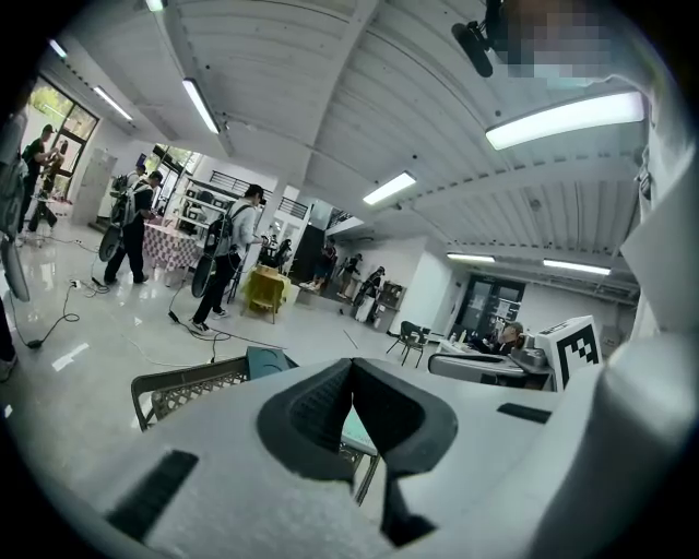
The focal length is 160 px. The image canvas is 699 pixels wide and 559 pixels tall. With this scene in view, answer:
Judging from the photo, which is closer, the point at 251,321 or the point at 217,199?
the point at 251,321

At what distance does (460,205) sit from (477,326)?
3.744 meters

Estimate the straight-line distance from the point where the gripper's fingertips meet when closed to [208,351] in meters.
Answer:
1.829

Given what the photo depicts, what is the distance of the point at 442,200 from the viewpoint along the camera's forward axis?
2.277 m

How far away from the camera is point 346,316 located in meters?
4.466

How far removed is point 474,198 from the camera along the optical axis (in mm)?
2071

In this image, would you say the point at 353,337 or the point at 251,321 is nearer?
the point at 251,321

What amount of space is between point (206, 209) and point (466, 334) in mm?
5364

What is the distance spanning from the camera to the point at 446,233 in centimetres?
361.9

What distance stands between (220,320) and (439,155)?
346.8cm

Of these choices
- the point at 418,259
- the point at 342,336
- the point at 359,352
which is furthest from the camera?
the point at 418,259

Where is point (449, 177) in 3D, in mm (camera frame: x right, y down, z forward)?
(1423, -1460, 1949)

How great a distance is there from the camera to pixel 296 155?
8.849 ft

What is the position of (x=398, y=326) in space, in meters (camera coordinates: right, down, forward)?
(1.225, 1.239, 4.057)

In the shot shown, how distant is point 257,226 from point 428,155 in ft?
11.840

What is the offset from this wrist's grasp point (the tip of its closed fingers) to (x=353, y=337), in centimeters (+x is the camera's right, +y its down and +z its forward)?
(5.2, 109.2, 297.9)

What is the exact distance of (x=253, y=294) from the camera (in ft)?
7.470

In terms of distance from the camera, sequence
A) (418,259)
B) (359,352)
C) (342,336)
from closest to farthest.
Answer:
(359,352) → (342,336) → (418,259)

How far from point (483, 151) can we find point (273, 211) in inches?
157.05

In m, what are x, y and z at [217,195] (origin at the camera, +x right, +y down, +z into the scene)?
(-2.773, -1.741, 2.707)

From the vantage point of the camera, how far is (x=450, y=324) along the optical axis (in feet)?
15.085

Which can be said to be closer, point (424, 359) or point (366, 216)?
point (424, 359)

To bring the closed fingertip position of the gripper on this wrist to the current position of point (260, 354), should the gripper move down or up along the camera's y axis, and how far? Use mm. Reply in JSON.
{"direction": "down", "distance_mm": 238}

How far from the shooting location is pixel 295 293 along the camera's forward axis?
12.074 feet

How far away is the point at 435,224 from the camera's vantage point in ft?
11.276

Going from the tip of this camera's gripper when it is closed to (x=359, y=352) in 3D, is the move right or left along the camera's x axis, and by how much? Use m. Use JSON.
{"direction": "right", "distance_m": 0.151}

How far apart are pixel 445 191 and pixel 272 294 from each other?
315.6 centimetres
